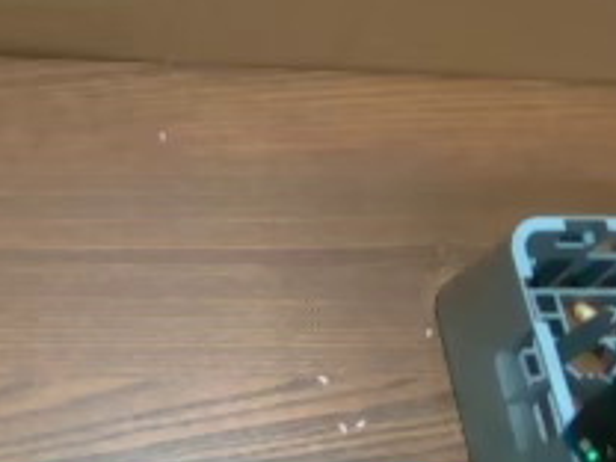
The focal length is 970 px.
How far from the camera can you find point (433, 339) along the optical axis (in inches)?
27.53

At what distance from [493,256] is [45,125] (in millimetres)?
322

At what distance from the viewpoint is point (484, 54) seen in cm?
80.1

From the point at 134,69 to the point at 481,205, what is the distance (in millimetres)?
284

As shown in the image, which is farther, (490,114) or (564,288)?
(490,114)

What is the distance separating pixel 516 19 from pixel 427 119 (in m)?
0.102

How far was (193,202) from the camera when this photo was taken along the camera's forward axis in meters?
0.694

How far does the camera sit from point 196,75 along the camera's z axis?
2.454 ft

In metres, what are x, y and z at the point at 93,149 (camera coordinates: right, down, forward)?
(-0.157, -0.059, 0.689)

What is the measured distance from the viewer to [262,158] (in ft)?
2.392

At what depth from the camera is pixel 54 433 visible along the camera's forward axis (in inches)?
23.18

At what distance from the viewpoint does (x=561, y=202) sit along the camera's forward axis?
2.594ft

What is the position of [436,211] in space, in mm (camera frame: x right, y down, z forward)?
(92, -16, 751)

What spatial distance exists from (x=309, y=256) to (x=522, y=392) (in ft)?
0.557

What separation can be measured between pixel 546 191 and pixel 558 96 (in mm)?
100

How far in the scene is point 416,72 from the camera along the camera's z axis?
0.809 meters

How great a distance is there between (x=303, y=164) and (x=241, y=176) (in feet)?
0.166

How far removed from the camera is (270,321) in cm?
66.8

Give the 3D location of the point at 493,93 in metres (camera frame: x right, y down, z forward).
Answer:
(0.148, -0.115, 0.825)
